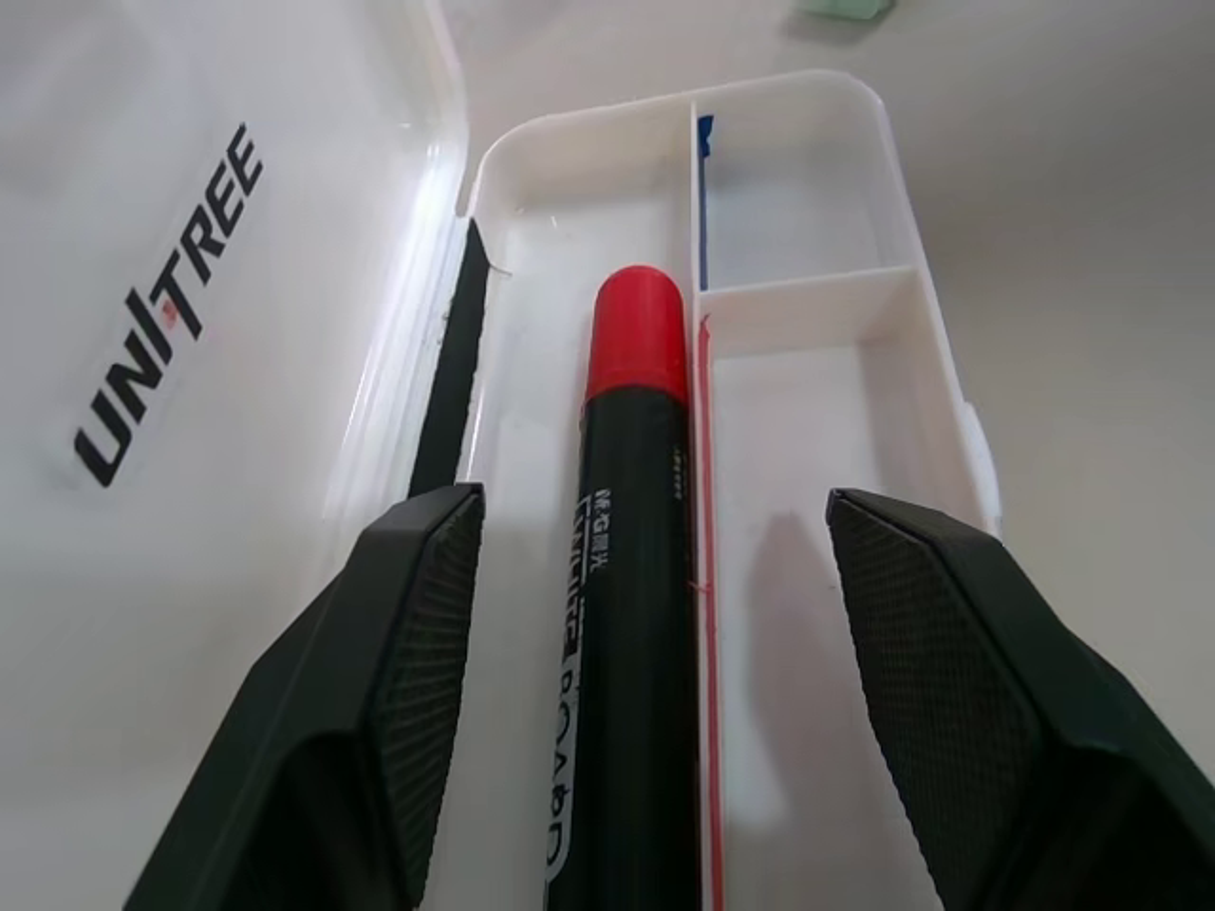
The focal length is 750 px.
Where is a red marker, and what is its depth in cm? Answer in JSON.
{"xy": [621, 824], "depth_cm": 8.6}
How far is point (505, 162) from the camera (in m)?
0.166
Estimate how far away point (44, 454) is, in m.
0.070
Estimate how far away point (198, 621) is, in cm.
8.5
